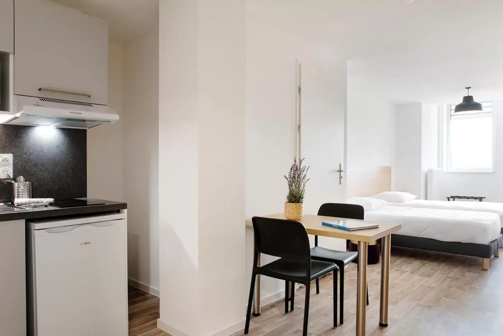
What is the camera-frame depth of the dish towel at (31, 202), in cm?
253.5
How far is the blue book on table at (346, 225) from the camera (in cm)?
244.3
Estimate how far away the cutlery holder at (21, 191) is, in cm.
257.0
